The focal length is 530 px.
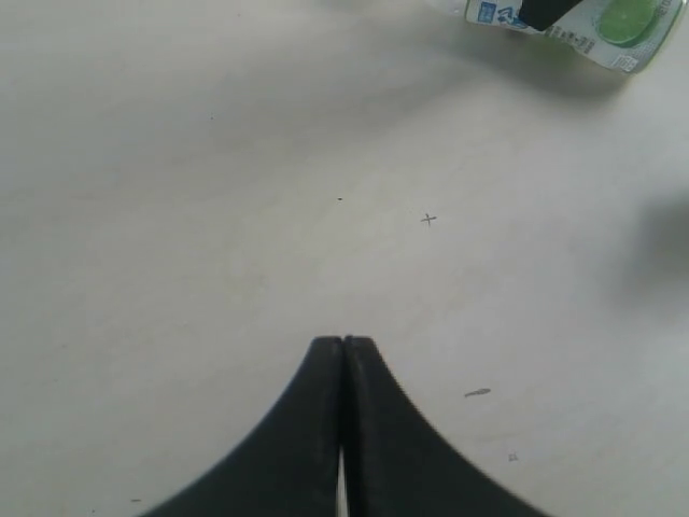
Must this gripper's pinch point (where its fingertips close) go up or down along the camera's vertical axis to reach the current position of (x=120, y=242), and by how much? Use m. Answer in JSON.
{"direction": "up", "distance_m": 0.027}

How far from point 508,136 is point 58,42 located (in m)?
0.335

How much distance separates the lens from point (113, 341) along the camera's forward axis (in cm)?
27.3

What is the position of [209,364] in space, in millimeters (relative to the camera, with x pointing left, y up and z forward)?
(67, -66, 269)

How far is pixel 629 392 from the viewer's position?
0.273m

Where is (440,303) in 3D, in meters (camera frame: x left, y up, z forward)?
(-0.055, -0.038, 0.295)

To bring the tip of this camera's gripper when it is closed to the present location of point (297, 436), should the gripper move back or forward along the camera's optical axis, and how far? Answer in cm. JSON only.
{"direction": "back", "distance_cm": 4.3}

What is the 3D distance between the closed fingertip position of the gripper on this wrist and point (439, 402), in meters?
0.161

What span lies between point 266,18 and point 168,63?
89 mm

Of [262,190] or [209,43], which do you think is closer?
[262,190]

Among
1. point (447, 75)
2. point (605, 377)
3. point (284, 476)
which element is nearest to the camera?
point (284, 476)

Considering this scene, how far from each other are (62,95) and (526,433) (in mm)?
357

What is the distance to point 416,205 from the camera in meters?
0.331

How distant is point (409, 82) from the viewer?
39.4cm

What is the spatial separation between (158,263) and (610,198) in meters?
0.281

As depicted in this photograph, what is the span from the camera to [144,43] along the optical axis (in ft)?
1.320

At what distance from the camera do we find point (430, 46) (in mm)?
418

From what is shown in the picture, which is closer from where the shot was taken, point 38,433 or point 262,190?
point 38,433

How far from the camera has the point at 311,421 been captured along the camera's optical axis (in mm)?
81

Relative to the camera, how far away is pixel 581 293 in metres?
0.304

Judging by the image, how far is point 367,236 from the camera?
31.7 centimetres

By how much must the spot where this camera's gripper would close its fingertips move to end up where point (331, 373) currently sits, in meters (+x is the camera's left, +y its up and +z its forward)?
(0.004, 0.006, -0.023)

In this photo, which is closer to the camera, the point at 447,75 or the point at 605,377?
the point at 605,377

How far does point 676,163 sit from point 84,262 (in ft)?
1.250

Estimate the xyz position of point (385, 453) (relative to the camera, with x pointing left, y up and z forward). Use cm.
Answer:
(-0.6, -3.0, 7.3)

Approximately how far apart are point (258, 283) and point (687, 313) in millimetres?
240

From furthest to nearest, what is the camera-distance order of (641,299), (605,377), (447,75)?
(447,75) > (641,299) > (605,377)
